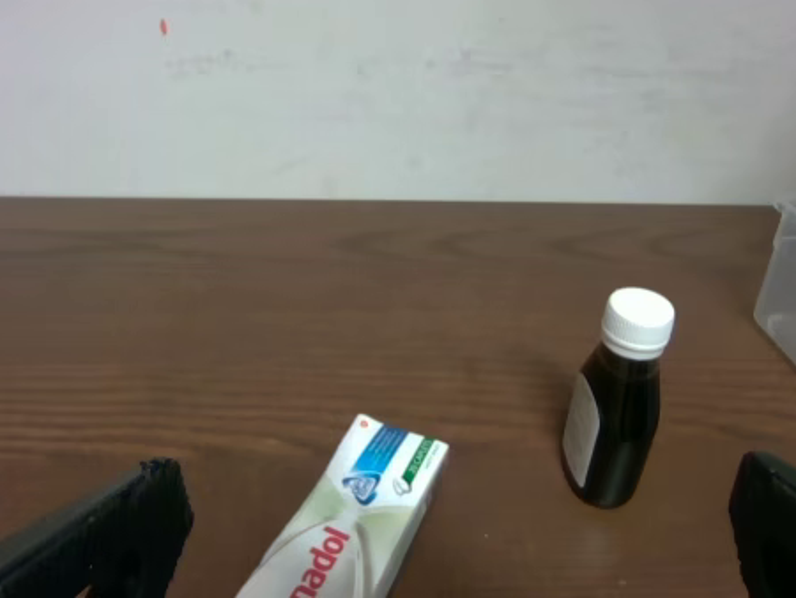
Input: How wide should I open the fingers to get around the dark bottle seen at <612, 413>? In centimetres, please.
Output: About 4.0 cm.
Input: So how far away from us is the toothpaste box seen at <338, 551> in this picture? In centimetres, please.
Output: About 23.5 cm.
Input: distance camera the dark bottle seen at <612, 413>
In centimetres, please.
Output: About 26.7 cm.
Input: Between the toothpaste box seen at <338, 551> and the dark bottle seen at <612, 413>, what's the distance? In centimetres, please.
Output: About 13.5 cm.
